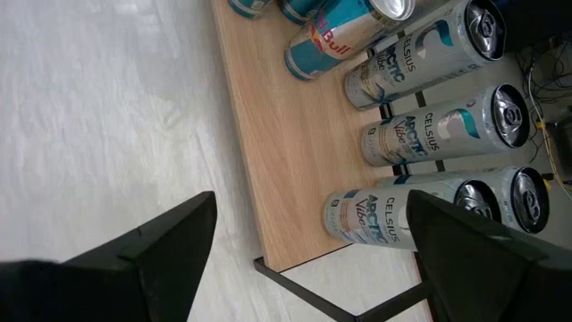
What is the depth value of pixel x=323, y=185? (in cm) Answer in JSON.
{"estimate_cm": 33.7}
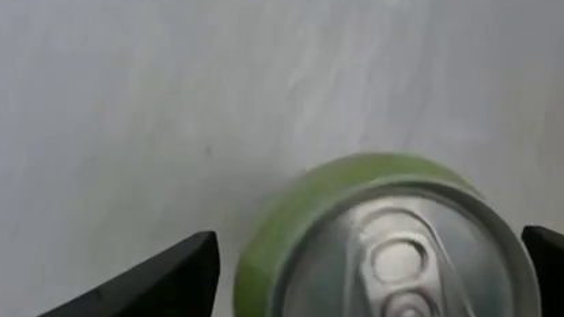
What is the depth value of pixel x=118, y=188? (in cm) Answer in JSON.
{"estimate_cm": 19.7}
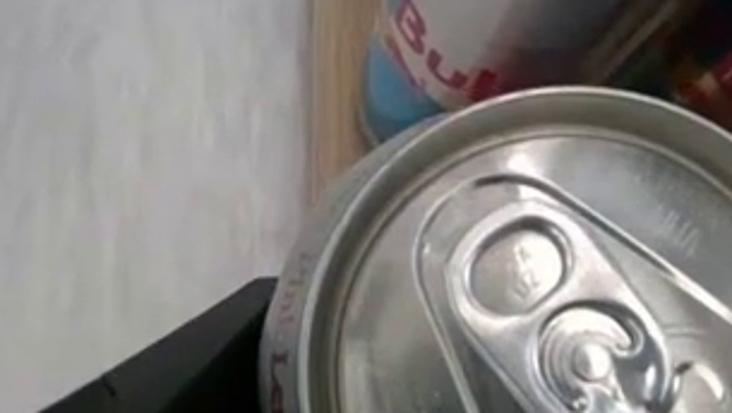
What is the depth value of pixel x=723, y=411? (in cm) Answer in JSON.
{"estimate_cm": 7.4}
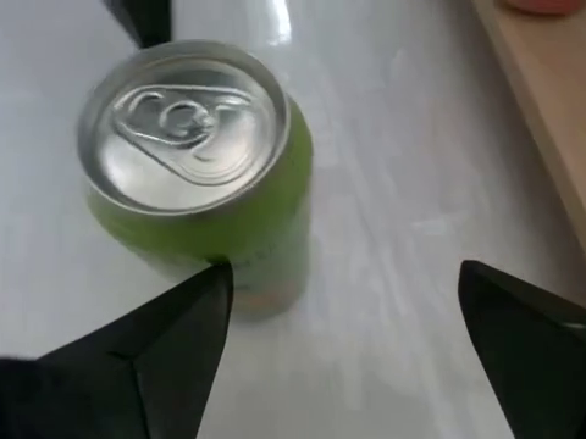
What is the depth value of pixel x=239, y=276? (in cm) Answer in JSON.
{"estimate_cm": 12.4}
